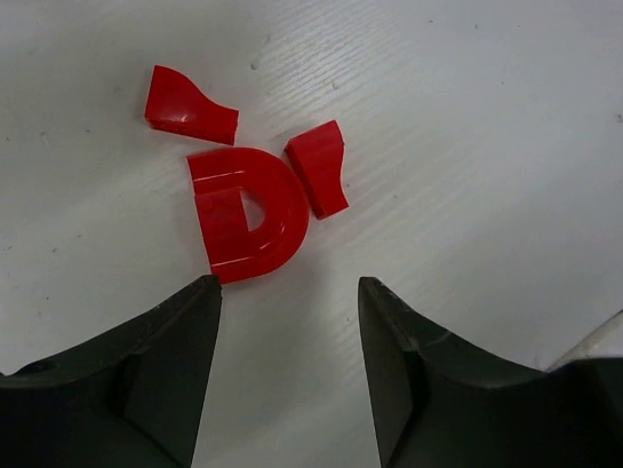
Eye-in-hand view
Question: How much extra distance from the camera does point (514, 114) have compared with point (141, 457)? I need it in millimeters.
Answer: Along the optical axis, point (514, 114) is offset behind point (141, 457) by 115 mm.

Question: Now determine: point (503, 144) or point (158, 286), which is farther from the camera?
Answer: When point (503, 144) and point (158, 286) are compared by camera distance, the farther is point (503, 144).

Question: How far does point (268, 373) sit from point (158, 286)? I need it in millimeters.
Answer: In the real scene, point (158, 286) and point (268, 373) are separated by 54 mm, point to point.

Question: Say the depth of point (108, 29). I need it in millimeters.
Answer: Seen from the camera, point (108, 29) lies at a depth of 168 mm.

